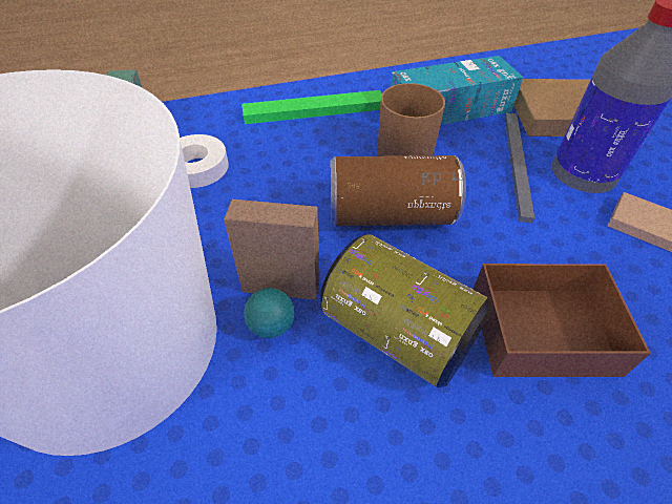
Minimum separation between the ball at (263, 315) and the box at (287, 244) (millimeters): 10
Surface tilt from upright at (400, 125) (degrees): 1
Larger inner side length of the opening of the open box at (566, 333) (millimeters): 98
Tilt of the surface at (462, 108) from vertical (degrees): 0
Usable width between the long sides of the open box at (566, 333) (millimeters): 78
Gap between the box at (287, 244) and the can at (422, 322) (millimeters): 18
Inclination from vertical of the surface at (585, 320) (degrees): 90
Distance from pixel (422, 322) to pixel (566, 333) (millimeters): 150
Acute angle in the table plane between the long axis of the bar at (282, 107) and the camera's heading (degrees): 78
